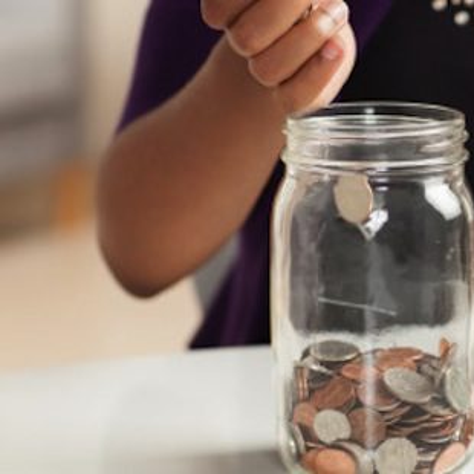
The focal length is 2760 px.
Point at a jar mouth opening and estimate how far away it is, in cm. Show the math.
Position in the image: (378, 136)
Endpoints: (288, 138), (465, 135)
Size in the image = √((465 − 288)² + (138 − 135)²) = 177 px
Real size ≈ 8.4 cm
Distance = focal length × real size / size in the image = 2760 × 8.4 / 177 = 131.0 cm
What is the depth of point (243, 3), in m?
1.342
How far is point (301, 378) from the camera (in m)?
1.313
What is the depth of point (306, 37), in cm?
133.4
